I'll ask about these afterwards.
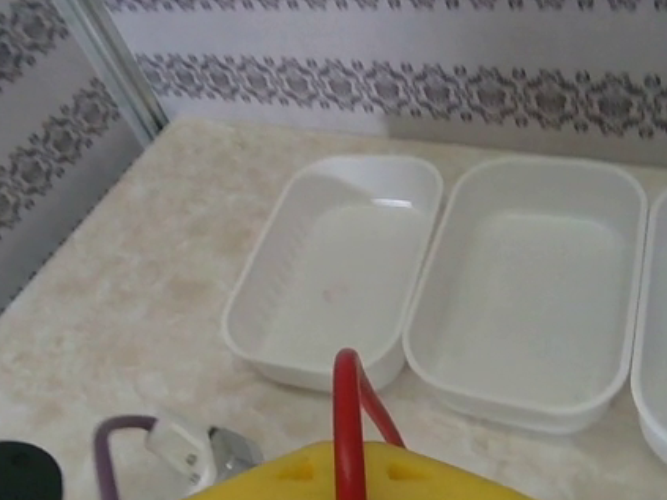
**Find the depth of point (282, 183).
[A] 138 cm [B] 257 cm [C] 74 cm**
[C] 74 cm

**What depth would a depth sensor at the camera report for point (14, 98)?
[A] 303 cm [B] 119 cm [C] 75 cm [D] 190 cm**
[C] 75 cm

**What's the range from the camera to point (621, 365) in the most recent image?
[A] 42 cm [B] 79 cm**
[A] 42 cm

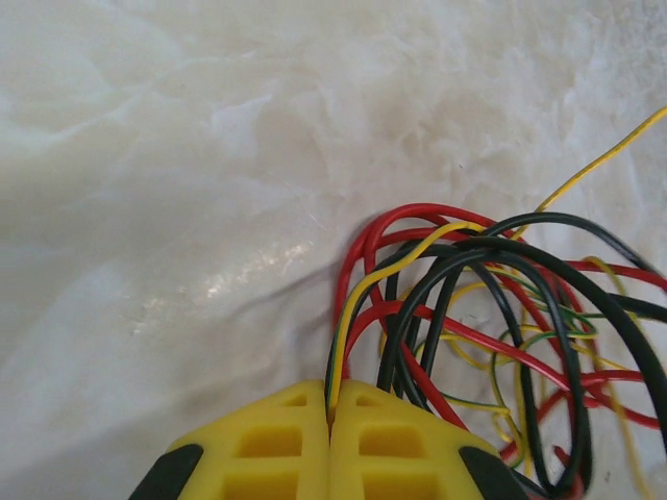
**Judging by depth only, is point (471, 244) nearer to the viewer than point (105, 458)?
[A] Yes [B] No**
[B] No

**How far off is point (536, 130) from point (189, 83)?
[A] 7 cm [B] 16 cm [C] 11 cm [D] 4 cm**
[B] 16 cm

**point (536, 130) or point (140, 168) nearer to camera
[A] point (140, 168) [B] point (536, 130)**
[A] point (140, 168)

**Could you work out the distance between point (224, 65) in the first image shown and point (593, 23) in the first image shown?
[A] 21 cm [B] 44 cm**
[B] 44 cm

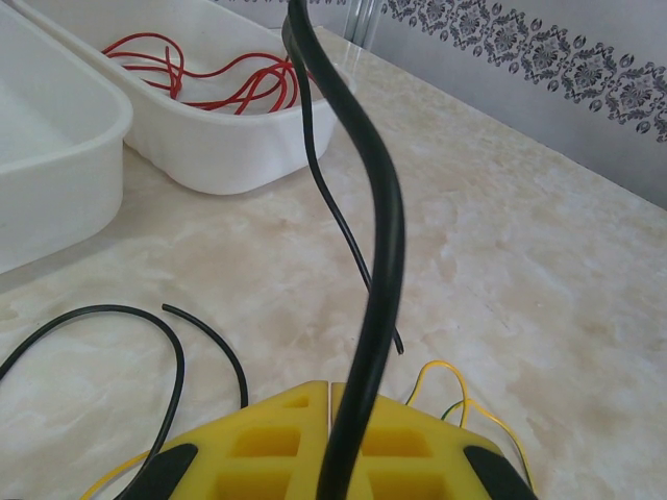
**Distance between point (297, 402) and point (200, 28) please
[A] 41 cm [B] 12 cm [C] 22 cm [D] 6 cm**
[A] 41 cm

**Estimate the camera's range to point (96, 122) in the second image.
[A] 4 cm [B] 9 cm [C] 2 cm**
[B] 9 cm

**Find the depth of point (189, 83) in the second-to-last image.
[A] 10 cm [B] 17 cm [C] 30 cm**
[A] 10 cm

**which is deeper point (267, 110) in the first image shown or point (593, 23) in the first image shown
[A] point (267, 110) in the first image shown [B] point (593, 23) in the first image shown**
[A] point (267, 110) in the first image shown

